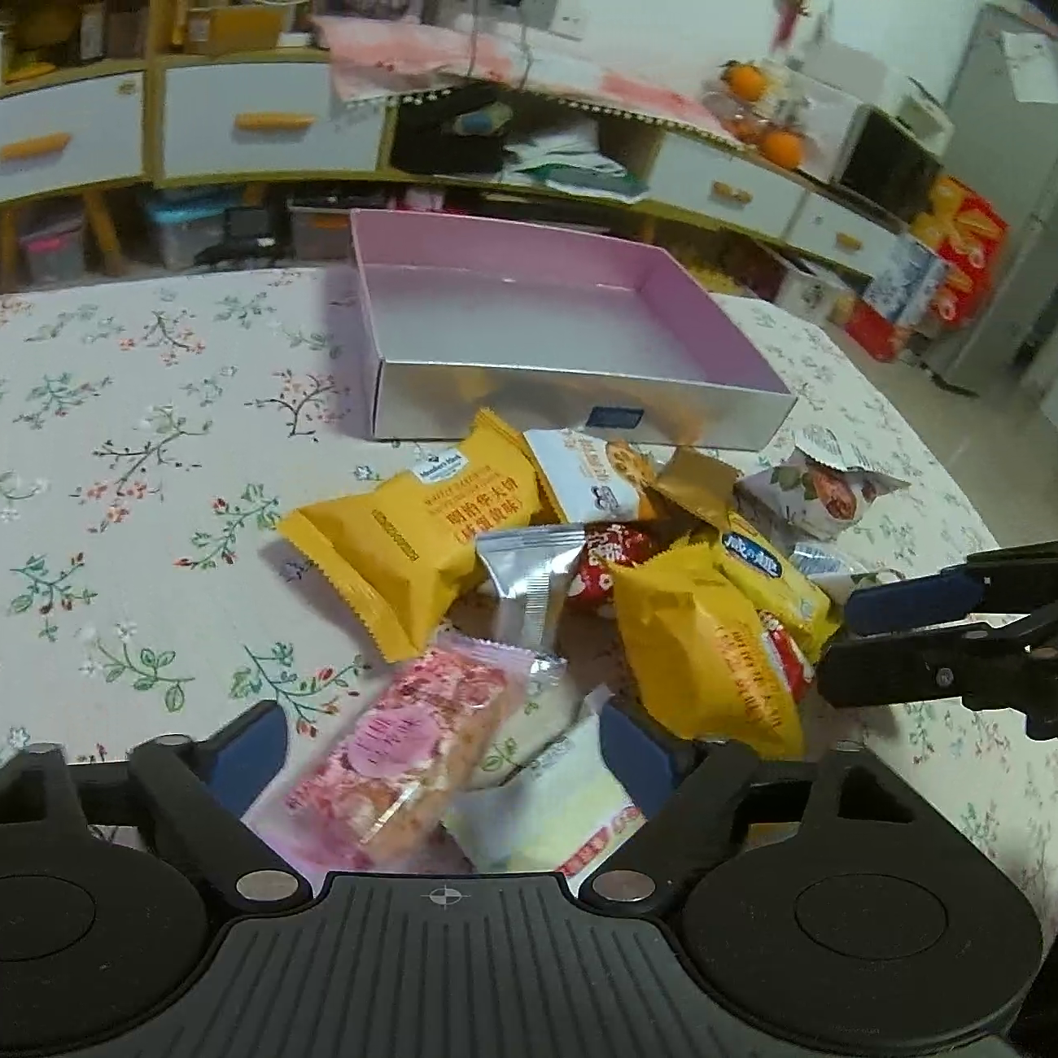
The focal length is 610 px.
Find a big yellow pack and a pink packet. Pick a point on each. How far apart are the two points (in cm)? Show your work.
Big yellow pack: pixel (394, 548), depth ≈ 21.0 cm
Pink packet: pixel (371, 802), depth ≈ 15.4 cm
Difference in the image plane ≈ 6.9 cm
Depth difference = 21.0 - 15.4 = 5.6 cm
Distance = √(difference in the image plane² + depth difference²) = √(6.9² + 5.6²) = 8.9 cm
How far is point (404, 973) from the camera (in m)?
0.048
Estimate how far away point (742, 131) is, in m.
1.072
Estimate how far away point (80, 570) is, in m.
0.214
